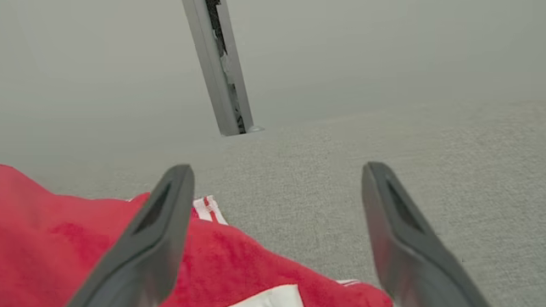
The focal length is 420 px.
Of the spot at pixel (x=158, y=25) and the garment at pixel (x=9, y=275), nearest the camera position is the garment at pixel (x=9, y=275).
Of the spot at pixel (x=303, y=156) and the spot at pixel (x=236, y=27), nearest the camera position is the spot at pixel (x=303, y=156).
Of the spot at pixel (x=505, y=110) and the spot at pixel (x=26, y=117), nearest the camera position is the spot at pixel (x=505, y=110).
